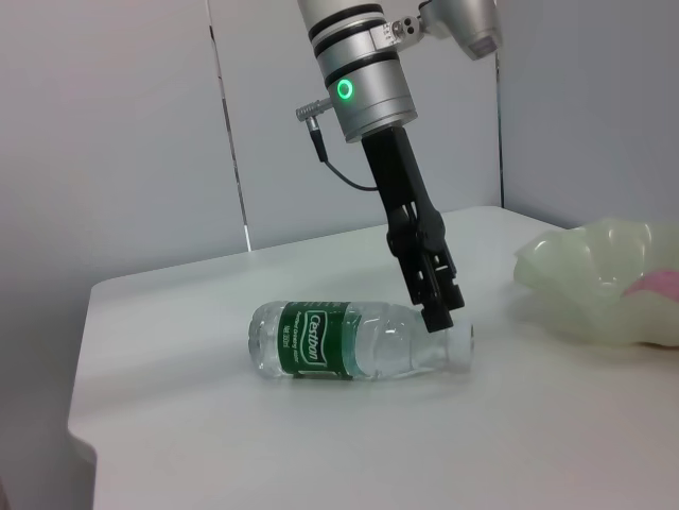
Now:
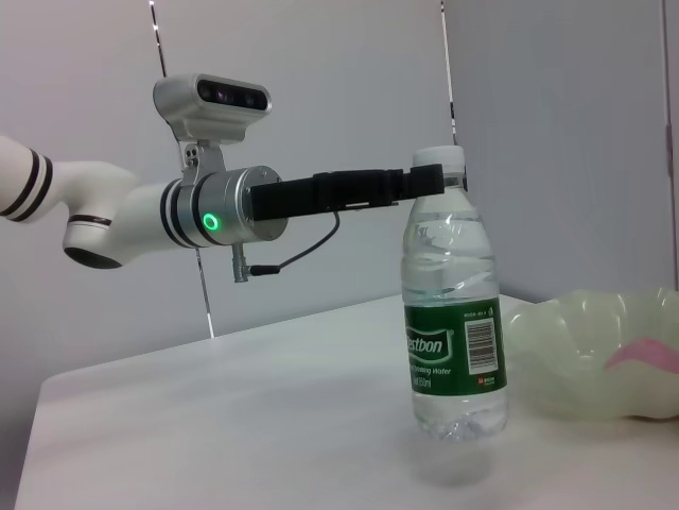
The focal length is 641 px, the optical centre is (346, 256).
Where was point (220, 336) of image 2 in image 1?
[256, 250]
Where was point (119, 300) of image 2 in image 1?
[161, 211]
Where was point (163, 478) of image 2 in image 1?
[205, 377]
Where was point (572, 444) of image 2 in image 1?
[582, 366]
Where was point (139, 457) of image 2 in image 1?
[183, 358]
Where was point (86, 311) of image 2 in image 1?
[131, 220]
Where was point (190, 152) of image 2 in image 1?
moved
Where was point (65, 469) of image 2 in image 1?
[116, 365]
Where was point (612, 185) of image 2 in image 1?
[651, 113]
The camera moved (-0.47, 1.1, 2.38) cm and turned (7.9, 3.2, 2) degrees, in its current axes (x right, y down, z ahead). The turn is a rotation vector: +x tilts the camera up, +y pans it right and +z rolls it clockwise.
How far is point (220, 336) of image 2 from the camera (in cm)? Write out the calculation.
Same point in image 1: (256, 250)
Lens distortion: small
Corrected for the turn = (256, 250) rotated by (-7.9, -3.2, -2) degrees = (220, 343)
Disparity in y = 343 - 336 = 7 px, too small to triangulate
Depth: about 90.2 cm
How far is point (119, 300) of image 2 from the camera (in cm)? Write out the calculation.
Same point in image 1: (161, 211)
Lens distortion: small
Corrected for the turn = (161, 211) rotated by (-7.9, -3.2, -2) degrees = (121, 307)
Disparity in y = 307 - 300 = 7 px, too small to triangulate
Depth: about 84.9 cm
